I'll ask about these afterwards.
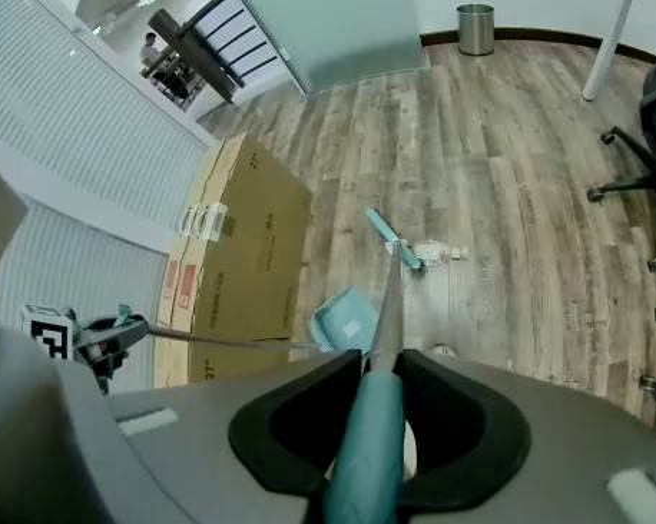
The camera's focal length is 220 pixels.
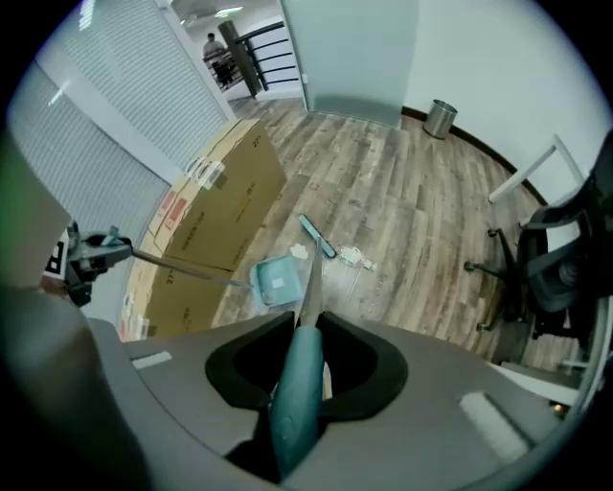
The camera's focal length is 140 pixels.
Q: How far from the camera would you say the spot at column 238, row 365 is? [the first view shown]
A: 67.8 cm
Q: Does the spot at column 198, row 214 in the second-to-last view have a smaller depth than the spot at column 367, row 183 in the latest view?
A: yes
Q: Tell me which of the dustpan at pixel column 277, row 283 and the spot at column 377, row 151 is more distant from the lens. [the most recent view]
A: the spot at column 377, row 151
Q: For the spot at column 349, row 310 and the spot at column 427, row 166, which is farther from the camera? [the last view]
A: the spot at column 427, row 166
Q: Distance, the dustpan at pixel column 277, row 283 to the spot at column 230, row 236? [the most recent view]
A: 33.5 cm
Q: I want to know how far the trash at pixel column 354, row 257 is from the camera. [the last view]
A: 71.0 cm
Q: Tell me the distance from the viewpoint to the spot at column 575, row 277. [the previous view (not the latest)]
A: 42.5 cm
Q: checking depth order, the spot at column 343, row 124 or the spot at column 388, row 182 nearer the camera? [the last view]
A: the spot at column 388, row 182
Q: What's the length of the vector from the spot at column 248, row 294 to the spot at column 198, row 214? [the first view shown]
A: 30.7 cm
